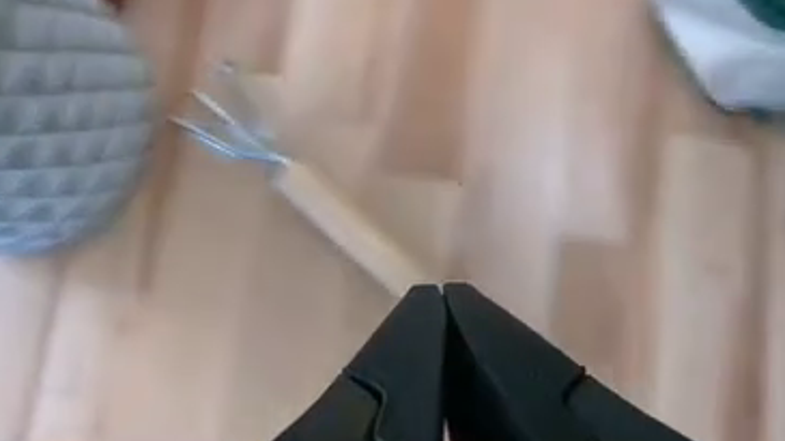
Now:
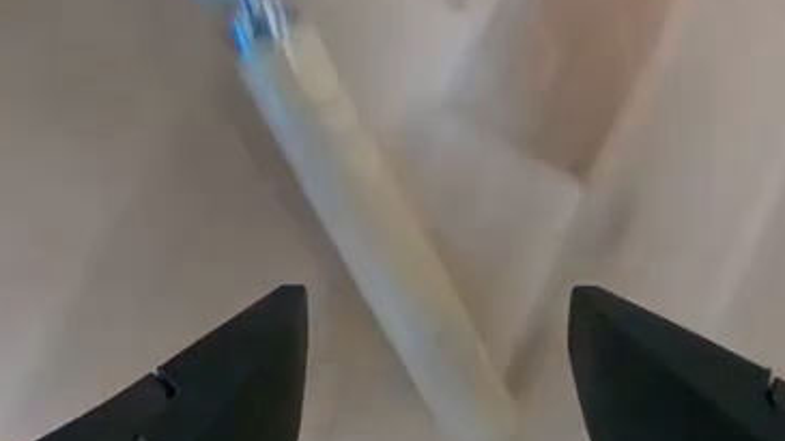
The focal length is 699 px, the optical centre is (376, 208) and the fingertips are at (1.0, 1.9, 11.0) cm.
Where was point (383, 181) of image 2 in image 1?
[346, 209]
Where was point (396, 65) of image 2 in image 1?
[346, 159]
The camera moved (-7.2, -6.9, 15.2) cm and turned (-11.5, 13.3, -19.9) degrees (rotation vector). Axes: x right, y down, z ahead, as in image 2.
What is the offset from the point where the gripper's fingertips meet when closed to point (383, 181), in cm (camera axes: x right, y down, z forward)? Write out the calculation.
Same point in image 1: (346, 209)
Lens distortion: small
Without the rotation = (346, 209) rotated by (11.5, -13.3, 19.9) degrees = (206, 26)
Shift in x = 206 − 383 = -177 px
Pixels from centre = 206 − 376 = -170 px
Depth = (focal length × move right − pixels from centre × move ahead) ÷ shift = (699 × (-7.2) − (-170) × 15.2) ÷ (-177) = (-5032.8 − (-2584)) ÷ (-177) = -2448.8 ÷ (-177) = 13.8 cm
Right of the camera = (x − centre x) × depth ÷ focal length = (383 − 376) × 13.8 ÷ 699 = 0.1 cm
Down from the camera = (y − centre y) × depth ÷ focal length = (181 − 208) × 13.8 ÷ 699 = -0.5 cm
Offset = (right, down, depth) − fingertips = (0.1, -0.5, 13.8) − (1.0, 1.9, 11.0) = (-0.9, -2.4, 2.8) cm
If I closed now, would that point be between the fingertips? no
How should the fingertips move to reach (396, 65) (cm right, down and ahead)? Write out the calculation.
Same point in image 1: (346, 159)
Lens distortion: small
Without the rotation = (346, 159) rotated by (11.5, -13.3, 19.9) degrees = (223, -25)
Shift in x = 223 − 396 = -173 px
Pixels from centre = 223 − 376 = -153 px
Depth = (focal length × move right − pixels from centre × move ahead) ÷ shift = (699 × (-7.2) − (-153) × 15.2) ÷ (-173) = (-5032.8 − (-2325.6)) ÷ (-173) = -2707.2 ÷ (-173) = 15.6 cm
Right of the camera = (x − centre x) × depth ÷ focal length = (396 − 376) × 15.6 ÷ 699 = 0.4 cm
Down from the camera = (y − centre y) × depth ÷ focal length = (65 − 208) × 15.6 ÷ 699 = -3.2 cm
Offset = (right, down, depth) − fingertips = (0.4, -3.2, 15.6) − (1.0, 1.9, 11.0) = (-0.6, -5.1, 4.6) cm
If I closed now, would that point be between the fingertips? no
